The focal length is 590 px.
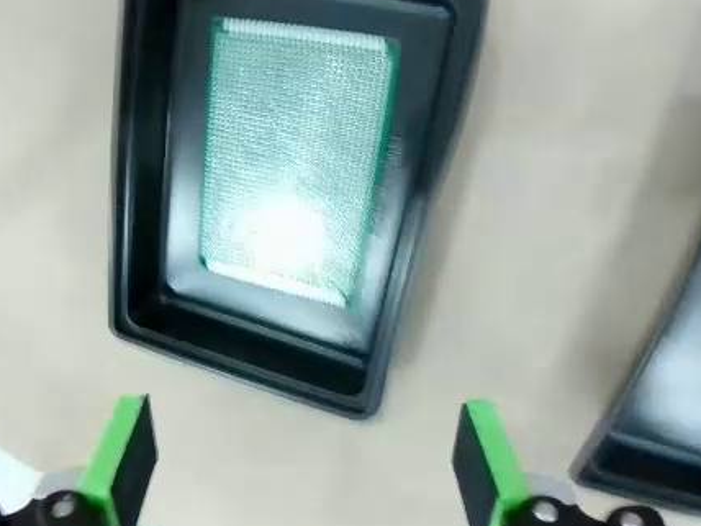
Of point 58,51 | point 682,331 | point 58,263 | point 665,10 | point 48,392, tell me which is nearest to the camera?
point 665,10

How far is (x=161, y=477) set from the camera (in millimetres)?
356

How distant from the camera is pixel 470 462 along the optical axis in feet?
0.413

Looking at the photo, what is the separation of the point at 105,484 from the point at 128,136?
16.7 cm

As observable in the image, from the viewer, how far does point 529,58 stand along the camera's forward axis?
8.13 inches

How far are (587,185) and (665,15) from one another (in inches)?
2.95

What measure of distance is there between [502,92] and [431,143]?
0.040 meters

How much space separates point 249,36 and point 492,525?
20.3 centimetres

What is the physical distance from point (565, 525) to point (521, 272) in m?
0.156

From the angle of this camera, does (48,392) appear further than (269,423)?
Yes

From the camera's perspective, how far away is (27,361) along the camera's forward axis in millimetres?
350

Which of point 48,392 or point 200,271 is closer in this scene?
point 200,271

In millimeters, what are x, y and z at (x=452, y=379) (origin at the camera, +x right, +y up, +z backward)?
(49, -55, -270)

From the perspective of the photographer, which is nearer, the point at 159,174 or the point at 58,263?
the point at 159,174

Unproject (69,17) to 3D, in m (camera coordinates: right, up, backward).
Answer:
(-0.135, 0.121, -0.246)

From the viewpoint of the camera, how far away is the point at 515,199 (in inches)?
9.06

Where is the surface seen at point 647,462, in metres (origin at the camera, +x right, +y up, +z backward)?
(0.143, -0.094, -0.244)

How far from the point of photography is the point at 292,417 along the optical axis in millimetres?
304

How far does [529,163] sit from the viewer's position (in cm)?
22.3

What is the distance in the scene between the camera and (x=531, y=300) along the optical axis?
0.805 ft

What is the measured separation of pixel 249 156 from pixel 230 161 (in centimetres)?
1.0

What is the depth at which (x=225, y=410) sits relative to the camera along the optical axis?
0.315 metres

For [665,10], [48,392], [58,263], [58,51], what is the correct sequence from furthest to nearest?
[48,392]
[58,263]
[58,51]
[665,10]
